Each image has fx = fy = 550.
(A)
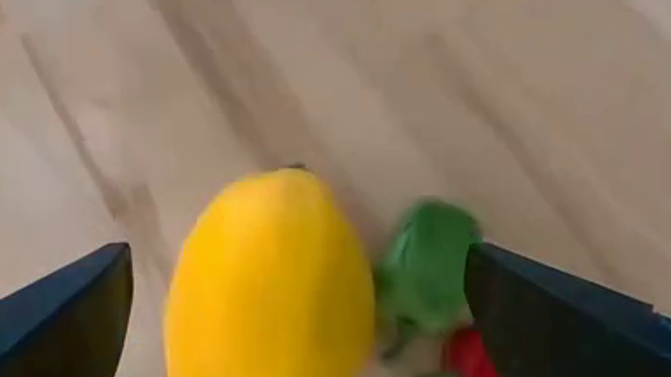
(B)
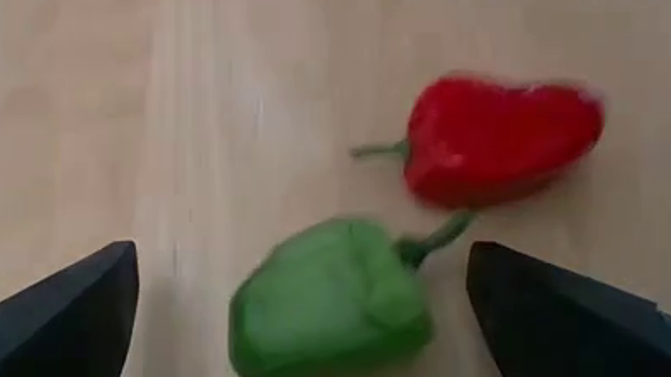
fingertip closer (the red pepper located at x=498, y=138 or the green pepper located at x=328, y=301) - The green pepper.
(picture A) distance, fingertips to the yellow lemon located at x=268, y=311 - 1.4 centimeters.
